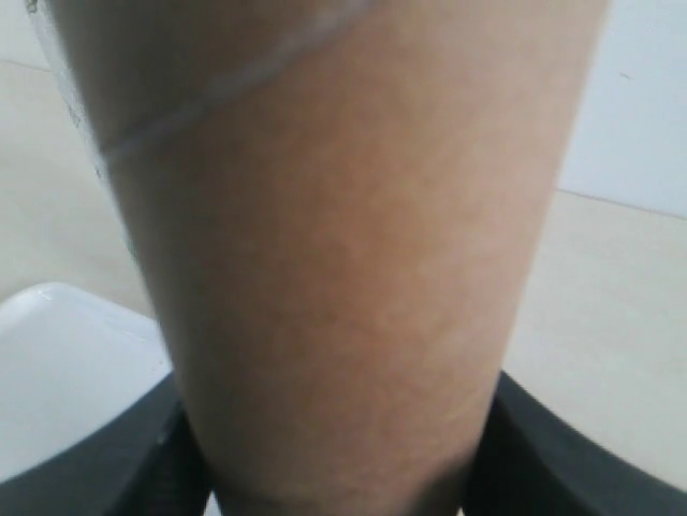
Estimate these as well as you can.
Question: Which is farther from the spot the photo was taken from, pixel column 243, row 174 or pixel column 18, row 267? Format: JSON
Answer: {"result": "pixel column 18, row 267"}

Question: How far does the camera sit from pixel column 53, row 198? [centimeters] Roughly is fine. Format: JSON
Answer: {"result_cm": 53}

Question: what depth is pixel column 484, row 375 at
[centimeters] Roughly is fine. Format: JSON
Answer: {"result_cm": 8}

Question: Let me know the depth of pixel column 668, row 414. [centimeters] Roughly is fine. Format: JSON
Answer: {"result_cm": 29}

